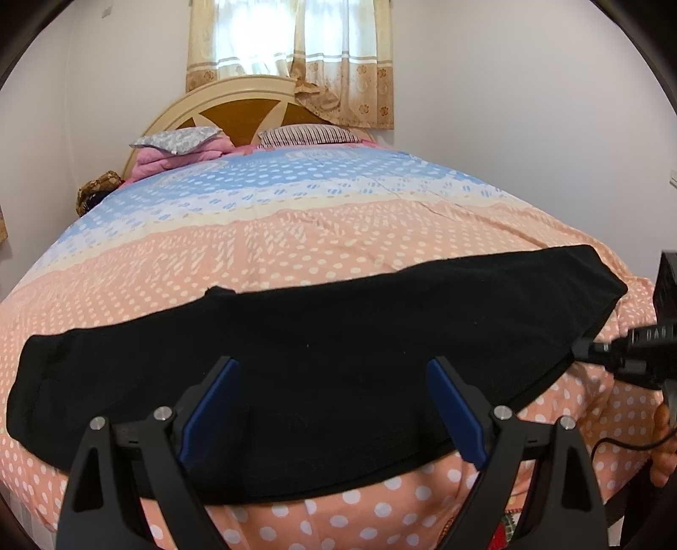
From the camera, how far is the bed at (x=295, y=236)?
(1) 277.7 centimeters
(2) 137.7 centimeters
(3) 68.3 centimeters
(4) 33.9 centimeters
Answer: 4
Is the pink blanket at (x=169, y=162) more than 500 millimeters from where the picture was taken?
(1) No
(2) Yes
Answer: 2
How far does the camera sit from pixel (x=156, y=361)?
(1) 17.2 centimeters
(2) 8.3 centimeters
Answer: 1
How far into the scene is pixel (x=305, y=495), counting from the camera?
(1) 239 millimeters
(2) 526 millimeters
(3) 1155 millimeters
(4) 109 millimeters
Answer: 4
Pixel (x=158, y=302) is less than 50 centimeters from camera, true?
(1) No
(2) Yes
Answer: 2
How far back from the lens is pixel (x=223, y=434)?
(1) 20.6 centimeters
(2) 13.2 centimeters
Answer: 2
